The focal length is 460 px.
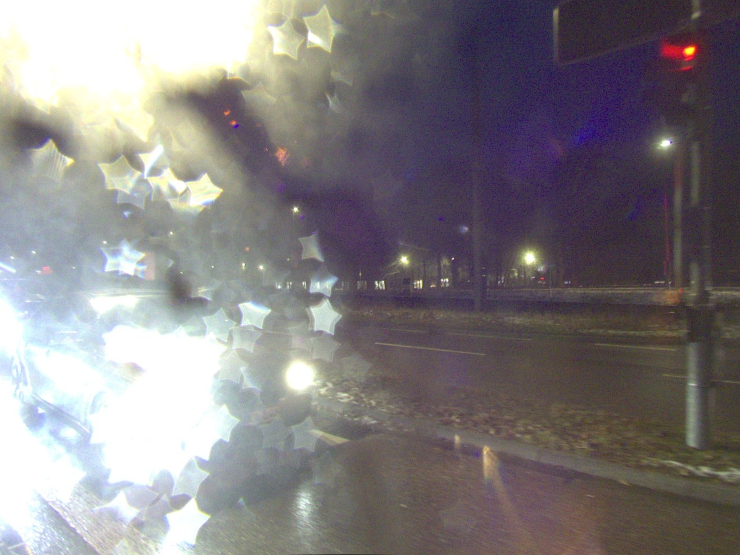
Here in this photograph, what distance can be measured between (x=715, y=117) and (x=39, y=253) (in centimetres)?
5425

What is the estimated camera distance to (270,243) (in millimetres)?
76938

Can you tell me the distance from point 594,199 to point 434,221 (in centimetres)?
2057

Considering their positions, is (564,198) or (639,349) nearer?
(639,349)

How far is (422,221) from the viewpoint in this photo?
64104 mm

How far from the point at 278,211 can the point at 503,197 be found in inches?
1312

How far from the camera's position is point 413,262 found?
56.1 meters

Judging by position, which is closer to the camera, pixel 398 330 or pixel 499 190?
pixel 398 330

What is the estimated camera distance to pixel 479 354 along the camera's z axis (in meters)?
9.72

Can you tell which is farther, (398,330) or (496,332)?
(398,330)

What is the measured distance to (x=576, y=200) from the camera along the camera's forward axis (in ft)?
166

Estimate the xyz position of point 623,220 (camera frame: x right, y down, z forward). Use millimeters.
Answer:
(24845, -5415, 46698)

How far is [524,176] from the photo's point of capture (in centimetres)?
5044

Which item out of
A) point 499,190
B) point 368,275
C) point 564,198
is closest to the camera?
point 564,198

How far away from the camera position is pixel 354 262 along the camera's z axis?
213ft

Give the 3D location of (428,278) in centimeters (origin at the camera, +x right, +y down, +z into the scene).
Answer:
(671, 12, 5429)

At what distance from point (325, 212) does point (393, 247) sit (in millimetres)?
10849

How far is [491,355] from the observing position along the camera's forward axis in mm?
9581

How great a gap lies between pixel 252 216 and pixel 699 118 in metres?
70.0

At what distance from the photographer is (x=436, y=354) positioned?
31.5ft

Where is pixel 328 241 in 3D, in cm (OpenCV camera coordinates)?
(-563, -471, 6217)

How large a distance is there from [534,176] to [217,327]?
5226 cm

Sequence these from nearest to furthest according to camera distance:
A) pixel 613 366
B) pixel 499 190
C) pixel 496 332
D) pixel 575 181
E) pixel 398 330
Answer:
pixel 613 366, pixel 496 332, pixel 398 330, pixel 575 181, pixel 499 190
